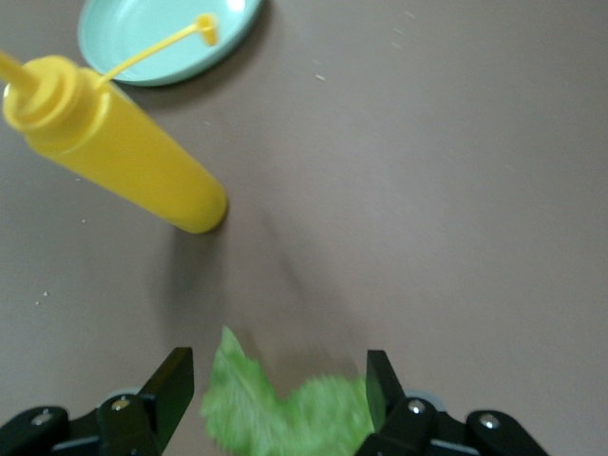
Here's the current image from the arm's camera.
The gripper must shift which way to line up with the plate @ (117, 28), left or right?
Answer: Left.
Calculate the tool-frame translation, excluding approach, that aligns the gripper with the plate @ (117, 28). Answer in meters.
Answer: Left by 0.190 meters and up by 0.247 meters.
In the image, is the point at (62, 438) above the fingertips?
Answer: No.
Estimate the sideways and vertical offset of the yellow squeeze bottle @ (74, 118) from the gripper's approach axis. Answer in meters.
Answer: Left by 0.090 meters and up by 0.108 meters.
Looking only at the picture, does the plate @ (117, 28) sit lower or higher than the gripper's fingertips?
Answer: Higher.
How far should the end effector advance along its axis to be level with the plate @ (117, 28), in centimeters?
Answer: 25.9 centimeters.
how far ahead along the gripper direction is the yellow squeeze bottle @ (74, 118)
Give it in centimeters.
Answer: 0.9 centimeters.
